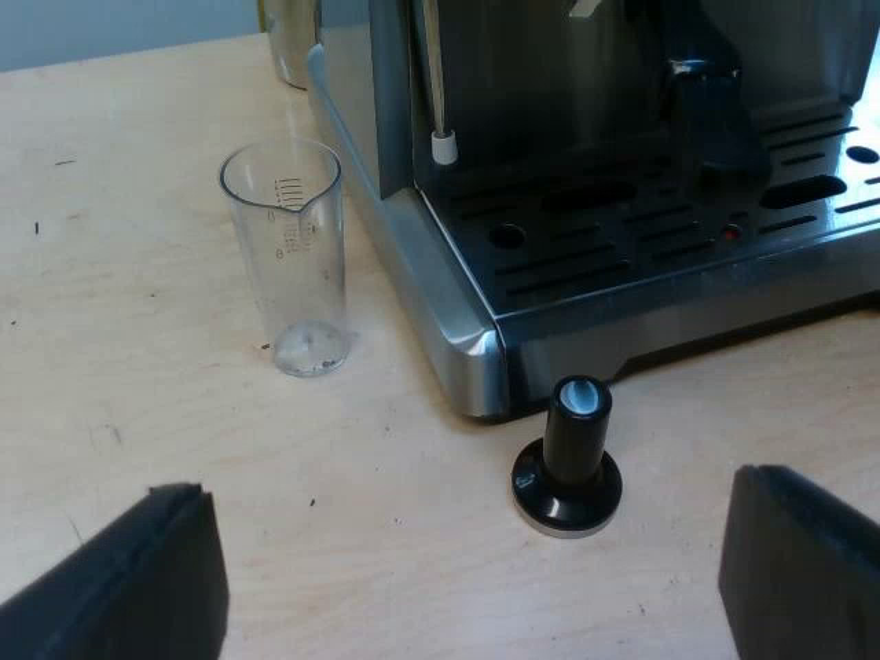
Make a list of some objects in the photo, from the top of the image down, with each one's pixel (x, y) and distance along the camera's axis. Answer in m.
- silver espresso machine: [547, 191]; 0.452 m
- clear measuring cup: [283, 194]; 0.391 m
- black coffee tamper: [564, 483]; 0.360 m

